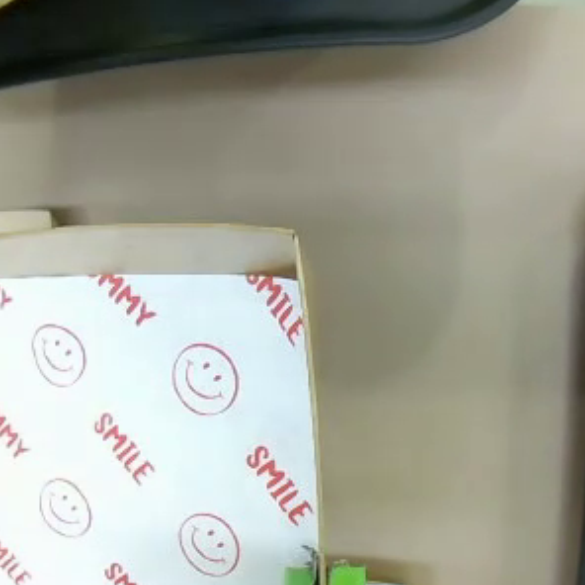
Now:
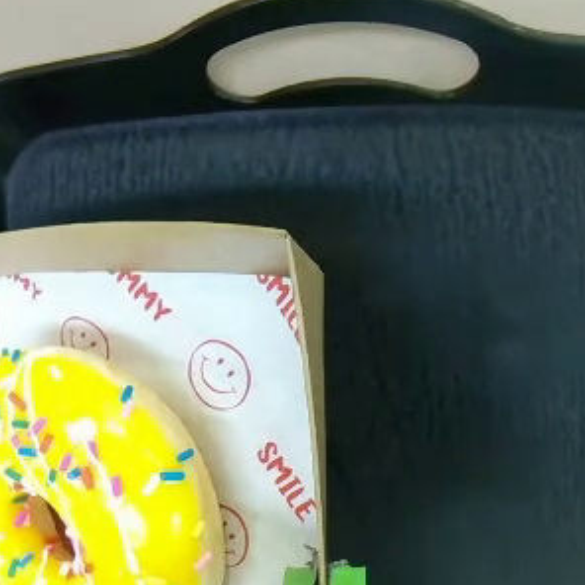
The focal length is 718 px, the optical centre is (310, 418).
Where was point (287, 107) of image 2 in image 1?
out of view
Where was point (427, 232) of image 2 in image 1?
out of view
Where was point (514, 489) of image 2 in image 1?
out of view
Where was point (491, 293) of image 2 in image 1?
out of view
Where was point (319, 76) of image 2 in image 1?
out of view
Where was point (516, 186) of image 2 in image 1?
out of view
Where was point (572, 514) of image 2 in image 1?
out of view
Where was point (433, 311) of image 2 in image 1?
out of view
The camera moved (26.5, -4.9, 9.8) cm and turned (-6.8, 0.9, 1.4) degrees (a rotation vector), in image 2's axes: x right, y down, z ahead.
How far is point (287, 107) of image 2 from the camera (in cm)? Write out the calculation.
Match in image 1: out of view, so can't triangulate
Estimated depth ≈ 22.0 cm
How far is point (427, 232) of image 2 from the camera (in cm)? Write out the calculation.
Match in image 1: out of view, so can't triangulate
Estimated depth ≈ 22.5 cm
